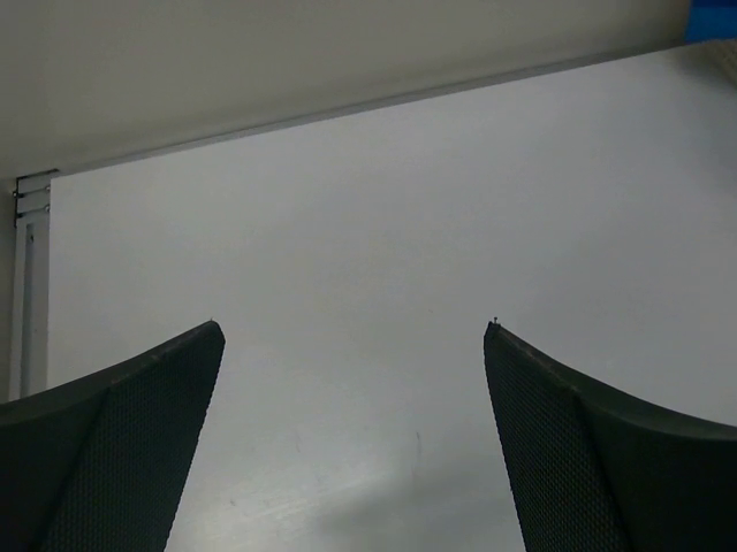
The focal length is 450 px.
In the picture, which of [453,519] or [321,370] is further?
[321,370]

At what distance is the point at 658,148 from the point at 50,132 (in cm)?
70.4

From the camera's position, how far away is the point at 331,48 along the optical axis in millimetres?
511

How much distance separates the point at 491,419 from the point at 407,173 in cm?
28.1

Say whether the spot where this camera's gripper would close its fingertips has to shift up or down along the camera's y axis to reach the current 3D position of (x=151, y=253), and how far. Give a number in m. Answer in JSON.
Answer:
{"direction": "up", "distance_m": 0.045}

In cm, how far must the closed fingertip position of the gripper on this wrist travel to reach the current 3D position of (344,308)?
29.5

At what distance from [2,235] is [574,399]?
1.969 ft

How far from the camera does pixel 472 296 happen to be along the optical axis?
45.2 centimetres

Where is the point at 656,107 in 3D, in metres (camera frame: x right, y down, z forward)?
(0.370, -0.222, 0.573)

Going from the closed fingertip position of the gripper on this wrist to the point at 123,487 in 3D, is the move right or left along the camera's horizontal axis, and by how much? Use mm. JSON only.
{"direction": "left", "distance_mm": 43}

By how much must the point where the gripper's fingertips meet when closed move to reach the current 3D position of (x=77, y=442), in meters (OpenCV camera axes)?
(-0.043, 0.011, -0.073)

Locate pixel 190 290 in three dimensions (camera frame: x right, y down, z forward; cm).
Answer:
(-17.8, 1.0, 45.1)

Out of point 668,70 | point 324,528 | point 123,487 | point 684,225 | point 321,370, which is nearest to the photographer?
point 123,487

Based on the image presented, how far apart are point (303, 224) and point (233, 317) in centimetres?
12.4

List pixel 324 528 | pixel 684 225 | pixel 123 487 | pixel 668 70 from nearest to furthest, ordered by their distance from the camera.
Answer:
pixel 123 487 < pixel 324 528 < pixel 684 225 < pixel 668 70

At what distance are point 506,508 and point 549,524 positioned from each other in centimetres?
31.5

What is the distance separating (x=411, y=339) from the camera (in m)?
0.431

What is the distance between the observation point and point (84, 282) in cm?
45.4

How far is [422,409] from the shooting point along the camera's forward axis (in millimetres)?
402

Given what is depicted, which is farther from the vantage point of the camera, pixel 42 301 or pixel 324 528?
pixel 42 301

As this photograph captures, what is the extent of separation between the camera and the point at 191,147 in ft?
1.742

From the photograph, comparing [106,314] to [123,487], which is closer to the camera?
[123,487]

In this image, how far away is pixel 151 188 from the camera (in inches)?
19.88

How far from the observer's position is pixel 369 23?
1.633ft

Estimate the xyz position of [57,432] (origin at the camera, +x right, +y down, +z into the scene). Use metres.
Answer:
(-0.049, 0.024, 0.071)

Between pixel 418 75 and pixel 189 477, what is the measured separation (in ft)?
1.722

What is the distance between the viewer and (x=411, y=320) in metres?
0.439
